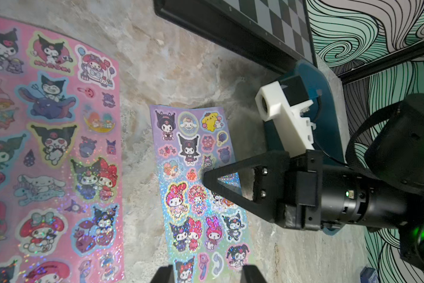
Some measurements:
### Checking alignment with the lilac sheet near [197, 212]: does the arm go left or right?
left

